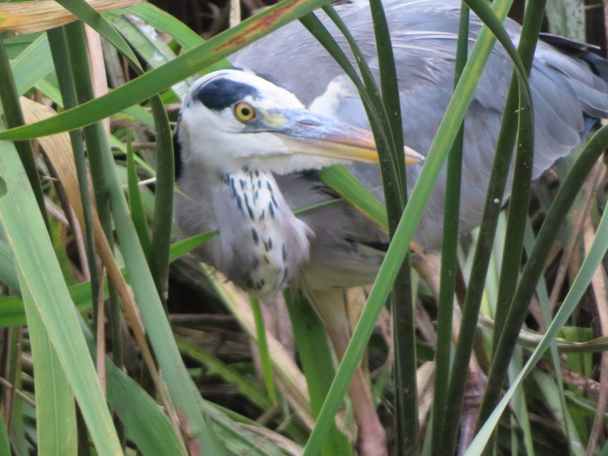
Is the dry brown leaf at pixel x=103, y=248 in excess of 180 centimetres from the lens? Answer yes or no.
No
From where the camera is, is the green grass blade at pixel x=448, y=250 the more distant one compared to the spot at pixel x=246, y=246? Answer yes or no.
No
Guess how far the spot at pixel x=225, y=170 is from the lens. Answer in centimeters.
103.1
